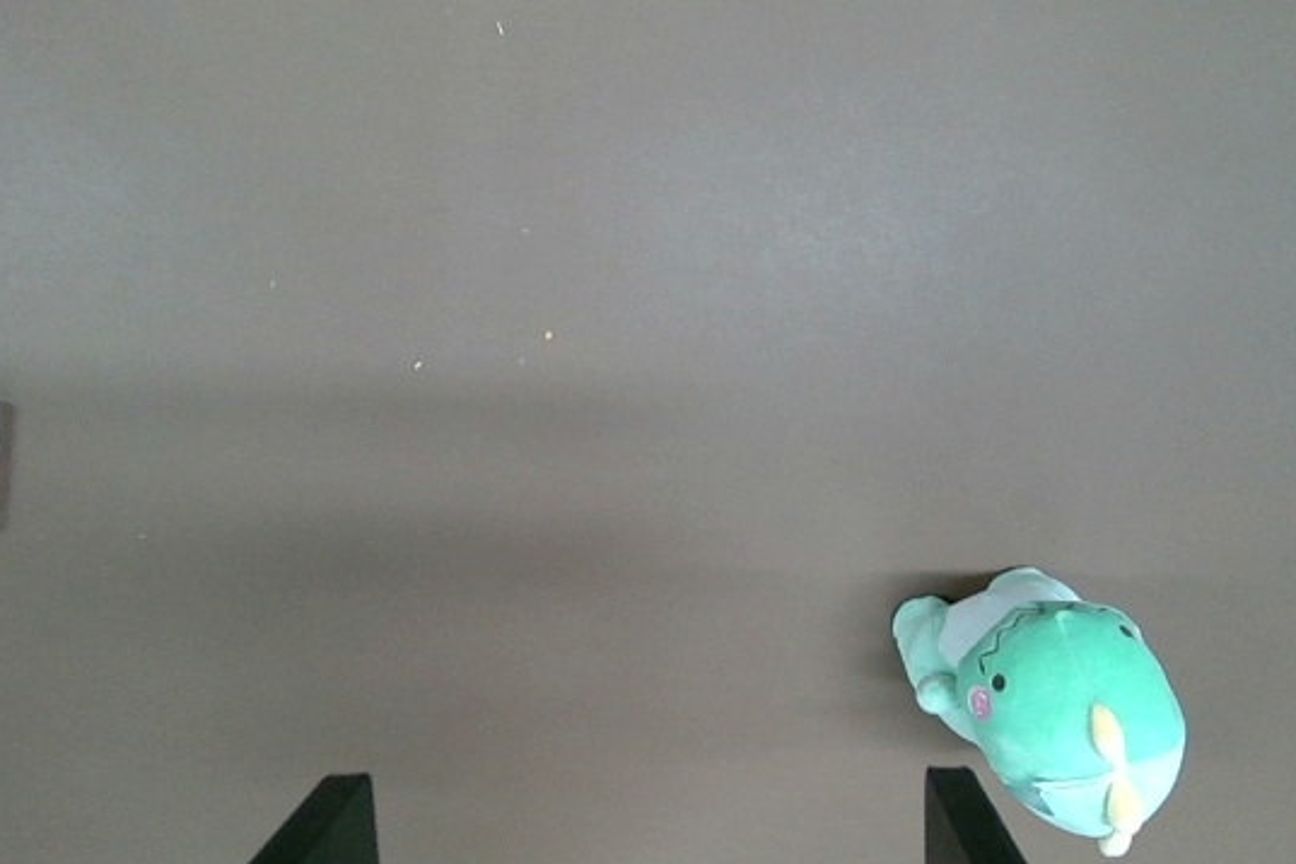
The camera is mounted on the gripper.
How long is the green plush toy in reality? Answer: 156 millimetres.
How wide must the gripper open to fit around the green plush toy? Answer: 97 millimetres.
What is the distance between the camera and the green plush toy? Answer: 434 millimetres.
